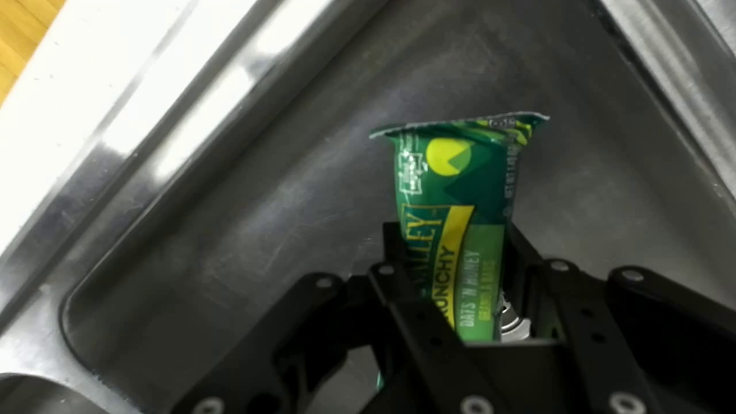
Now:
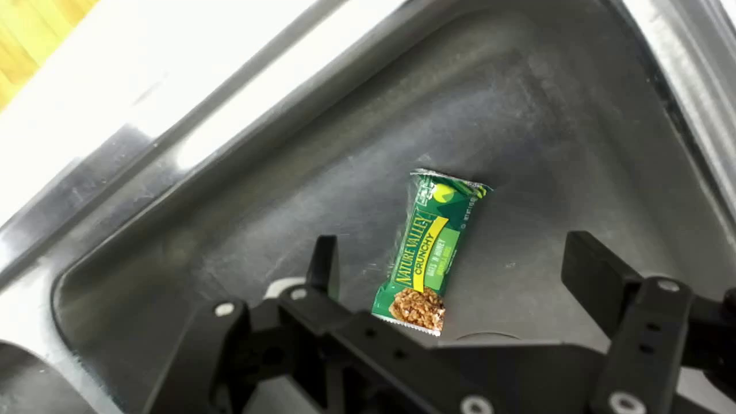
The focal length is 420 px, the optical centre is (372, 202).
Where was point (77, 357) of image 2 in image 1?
[97, 376]
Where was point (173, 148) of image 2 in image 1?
[153, 155]
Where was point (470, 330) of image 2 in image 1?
hidden
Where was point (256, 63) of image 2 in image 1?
[219, 58]
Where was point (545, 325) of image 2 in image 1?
hidden
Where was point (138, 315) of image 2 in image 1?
[148, 326]
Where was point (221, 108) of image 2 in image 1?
[193, 109]
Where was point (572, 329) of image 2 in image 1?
hidden
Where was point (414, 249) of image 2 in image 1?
moved
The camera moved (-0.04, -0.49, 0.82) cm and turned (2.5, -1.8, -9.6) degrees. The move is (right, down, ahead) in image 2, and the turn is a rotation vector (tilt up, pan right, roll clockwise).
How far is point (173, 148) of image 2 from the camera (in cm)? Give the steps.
Same point in image 1: (153, 155)
Lens distortion: small
Without the rotation = (153, 155) rotated by (-2.5, 1.8, 9.6) degrees = (180, 140)
Disparity in y = 140 - 148 = -8 px, too small to triangulate
Estimated depth ≈ 19.9 cm
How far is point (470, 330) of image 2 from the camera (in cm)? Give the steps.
Same point in image 1: hidden, so can't triangulate
Estimated depth ≈ 35.5 cm
